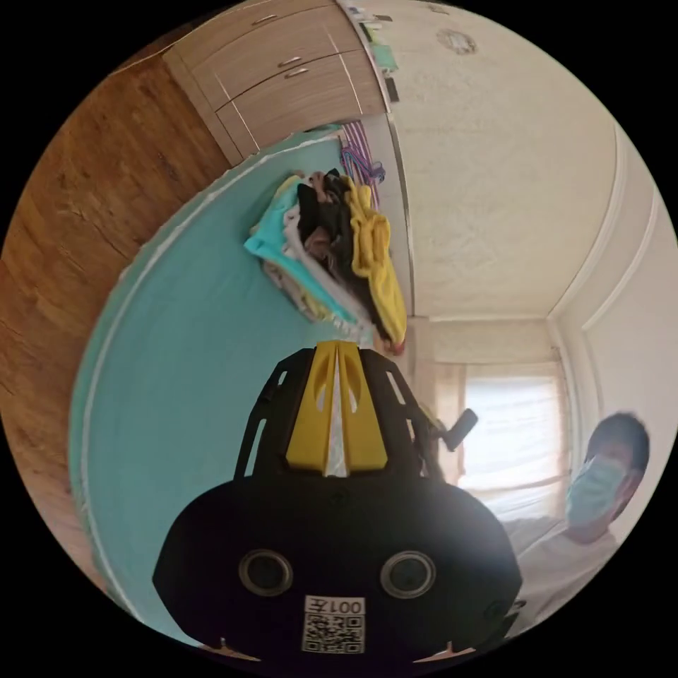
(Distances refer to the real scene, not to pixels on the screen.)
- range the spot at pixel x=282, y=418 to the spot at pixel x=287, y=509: 3.6 centimetres.
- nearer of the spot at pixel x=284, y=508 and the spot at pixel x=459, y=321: The spot at pixel x=284, y=508.
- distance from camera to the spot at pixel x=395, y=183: 74.6 centimetres.
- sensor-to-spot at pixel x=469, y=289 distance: 133.2 centimetres.
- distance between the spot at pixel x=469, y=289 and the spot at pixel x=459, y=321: 43.6 centimetres.
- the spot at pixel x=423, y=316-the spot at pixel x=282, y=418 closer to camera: The spot at pixel x=282, y=418.
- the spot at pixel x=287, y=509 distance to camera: 4.3 centimetres.
